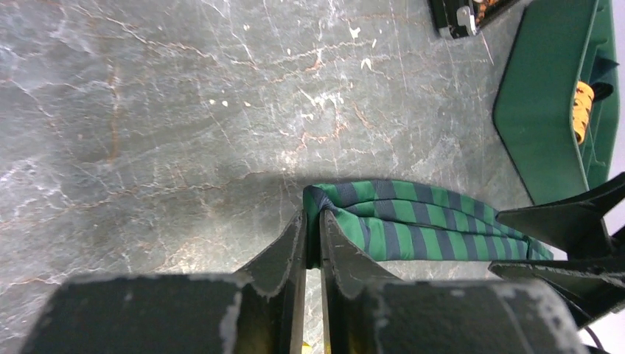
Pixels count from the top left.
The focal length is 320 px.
When the gripper slides sideways to push the dark green-and-navy plaid fabric necktie, which side of the gripper leads, left or right, from the camera's view?
Answer:
right
To close the horizontal gap between the dark green-and-navy plaid fabric necktie and the gripper by moving only the dark green-and-navy plaid fabric necktie, should it be shifted right or left?
Answer:
left
If this photo were printed on thin paper and viewed from the back against a light, which side would the green tray near (565, 29) be on, right or left?
Answer:
left
